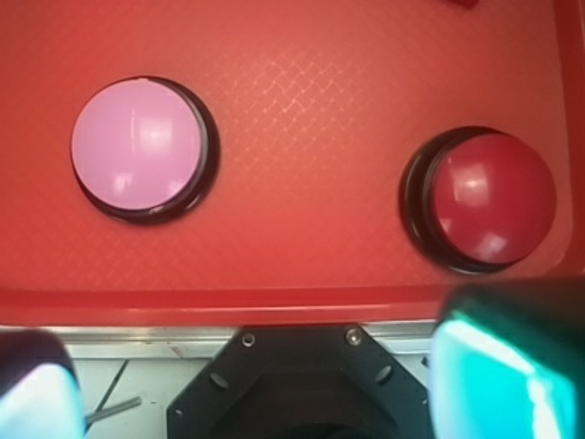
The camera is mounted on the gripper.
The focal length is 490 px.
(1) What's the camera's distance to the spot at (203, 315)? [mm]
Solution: roughly 278mm
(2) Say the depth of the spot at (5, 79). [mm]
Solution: roughly 287mm
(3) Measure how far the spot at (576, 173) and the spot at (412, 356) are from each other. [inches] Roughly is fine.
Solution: roughly 6in
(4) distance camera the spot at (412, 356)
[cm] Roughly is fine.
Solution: roughly 30cm
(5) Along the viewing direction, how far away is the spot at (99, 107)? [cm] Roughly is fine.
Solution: roughly 26cm
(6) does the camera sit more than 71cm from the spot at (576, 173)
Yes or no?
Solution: no
